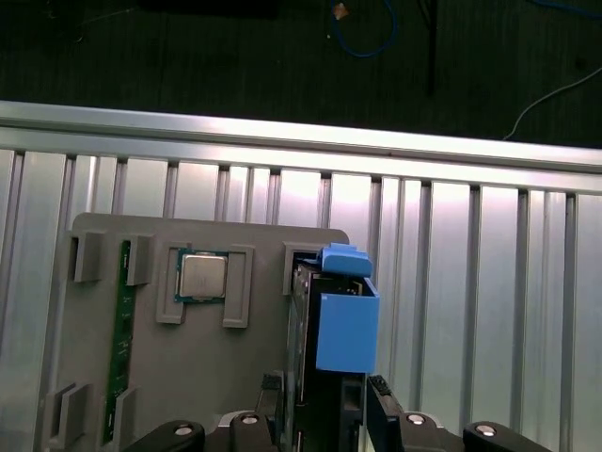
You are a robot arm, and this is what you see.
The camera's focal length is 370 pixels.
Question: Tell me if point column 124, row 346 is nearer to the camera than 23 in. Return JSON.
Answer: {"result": true}

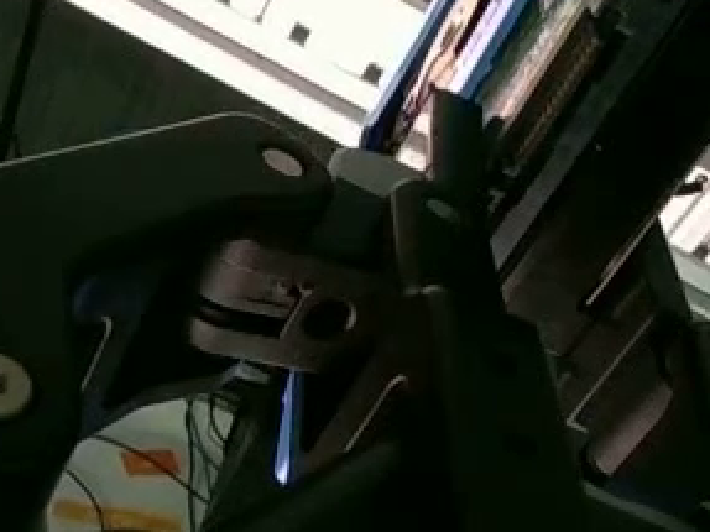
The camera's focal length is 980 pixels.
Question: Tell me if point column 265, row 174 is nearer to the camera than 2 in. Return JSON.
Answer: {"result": false}

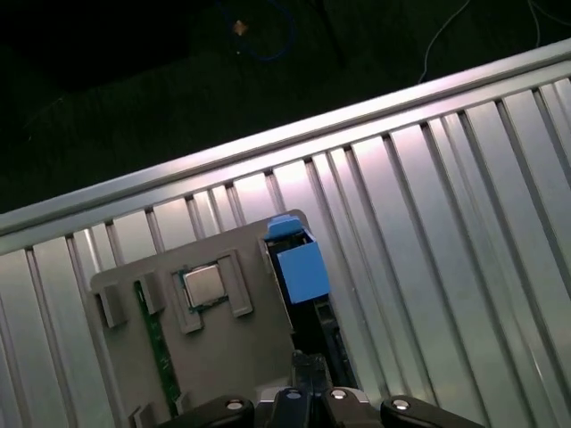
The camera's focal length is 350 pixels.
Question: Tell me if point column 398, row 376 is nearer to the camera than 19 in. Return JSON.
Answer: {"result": true}

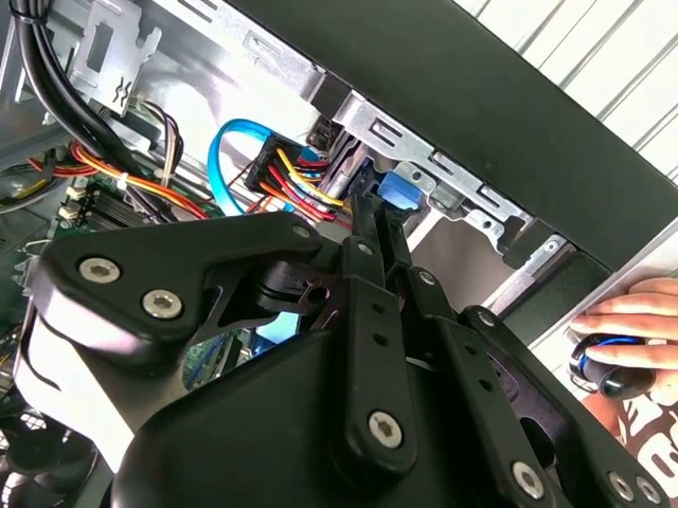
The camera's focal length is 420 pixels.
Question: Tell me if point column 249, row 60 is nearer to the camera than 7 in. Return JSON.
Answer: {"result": true}

